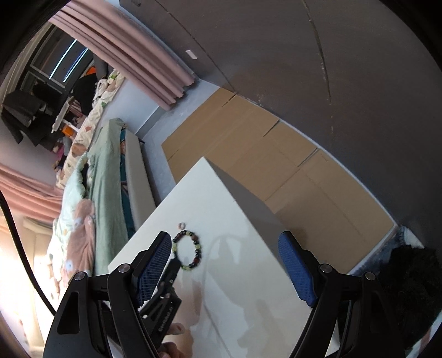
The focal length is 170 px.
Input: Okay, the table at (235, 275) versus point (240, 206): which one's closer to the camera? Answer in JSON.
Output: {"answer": "table at (235, 275)"}
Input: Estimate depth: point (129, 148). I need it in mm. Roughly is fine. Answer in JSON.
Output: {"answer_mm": 1114}
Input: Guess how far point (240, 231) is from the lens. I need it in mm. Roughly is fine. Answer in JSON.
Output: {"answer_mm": 214}
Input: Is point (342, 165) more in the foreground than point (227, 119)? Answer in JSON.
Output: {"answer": true}
